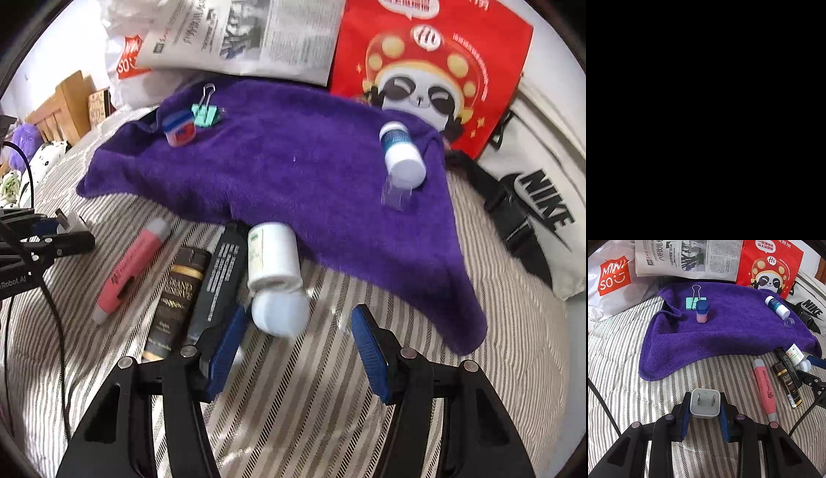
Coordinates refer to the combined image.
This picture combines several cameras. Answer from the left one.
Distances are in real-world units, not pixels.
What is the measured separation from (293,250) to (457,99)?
27.3 centimetres

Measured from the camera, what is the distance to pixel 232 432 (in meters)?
0.086

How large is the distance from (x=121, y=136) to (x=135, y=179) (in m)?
0.087

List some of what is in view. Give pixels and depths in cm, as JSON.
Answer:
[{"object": "black tube", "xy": [220, 276], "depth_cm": 12.3}, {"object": "pink marker", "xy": [130, 269], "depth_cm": 11.8}, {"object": "brown tube", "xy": [178, 294], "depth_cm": 11.5}]

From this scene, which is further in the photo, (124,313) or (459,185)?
(459,185)

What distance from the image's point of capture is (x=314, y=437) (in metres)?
0.088

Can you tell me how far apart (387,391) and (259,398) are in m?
0.070

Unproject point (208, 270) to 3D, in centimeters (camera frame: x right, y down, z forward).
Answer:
(-5.2, 1.2, 12.4)

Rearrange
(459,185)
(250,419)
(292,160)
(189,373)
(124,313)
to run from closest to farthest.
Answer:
(189,373)
(250,419)
(124,313)
(292,160)
(459,185)

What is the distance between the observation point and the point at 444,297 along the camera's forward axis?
0.367ft

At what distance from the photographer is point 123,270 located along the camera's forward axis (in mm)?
116

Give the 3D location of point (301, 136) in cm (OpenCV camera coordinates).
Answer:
(0.4, -12.0, 21.9)

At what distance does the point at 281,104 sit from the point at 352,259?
232 millimetres

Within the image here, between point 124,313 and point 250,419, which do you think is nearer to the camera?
point 250,419

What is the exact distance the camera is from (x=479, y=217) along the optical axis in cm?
19.8

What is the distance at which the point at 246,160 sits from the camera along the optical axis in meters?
0.189

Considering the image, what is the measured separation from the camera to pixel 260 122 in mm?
231

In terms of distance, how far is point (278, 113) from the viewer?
24.6 centimetres
